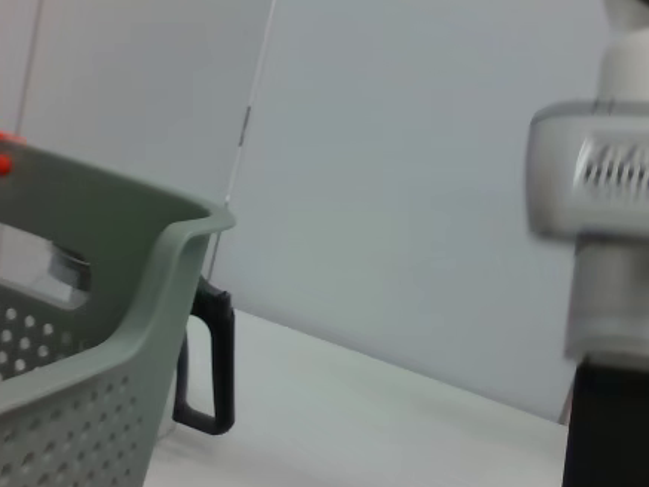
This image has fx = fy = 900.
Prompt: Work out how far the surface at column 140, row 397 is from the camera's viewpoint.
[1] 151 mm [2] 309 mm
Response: 2

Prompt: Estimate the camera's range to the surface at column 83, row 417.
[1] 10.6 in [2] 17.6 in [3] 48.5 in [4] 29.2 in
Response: 1

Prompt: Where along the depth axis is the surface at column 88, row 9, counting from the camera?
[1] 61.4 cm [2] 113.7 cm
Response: 1

